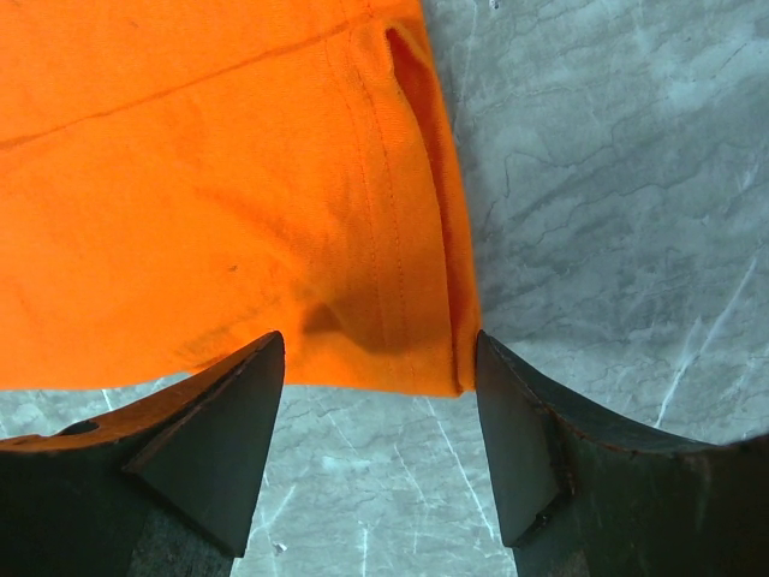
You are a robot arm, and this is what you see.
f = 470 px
Along the gripper's pointing direction, the orange cloth at pixel (228, 173) lies ahead of the fingertips by 4.0cm.
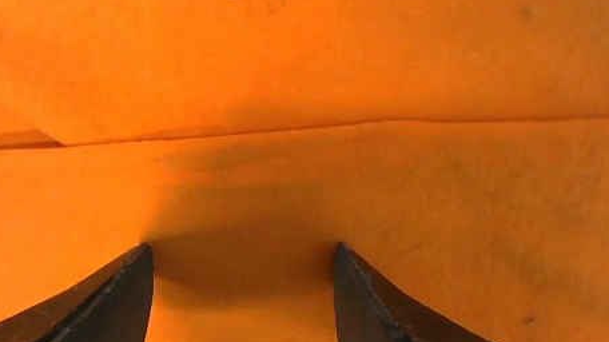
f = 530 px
Along the gripper's pointing direction, the orange cloth at pixel (39, 15) lies ahead of the fingertips by 3.8cm.
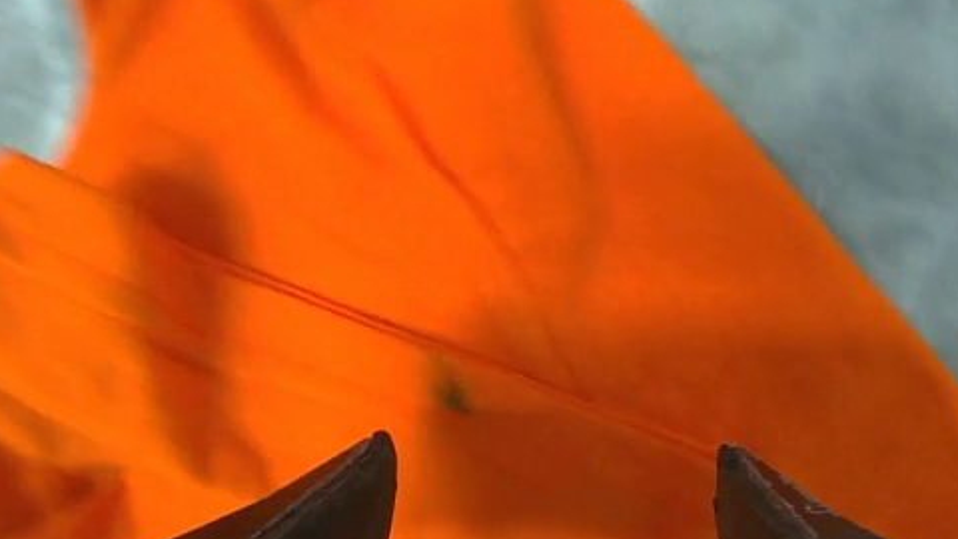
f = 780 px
Along the gripper's pointing direction, the orange cloth at pixel (394, 180) lies ahead of the fingertips by 4.7cm.
